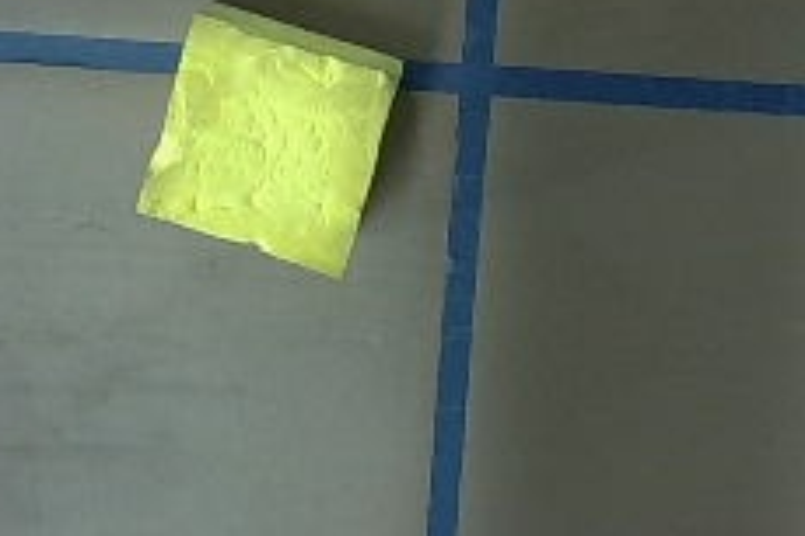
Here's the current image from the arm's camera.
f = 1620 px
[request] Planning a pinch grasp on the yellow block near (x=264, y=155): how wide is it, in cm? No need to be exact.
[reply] 6 centimeters.
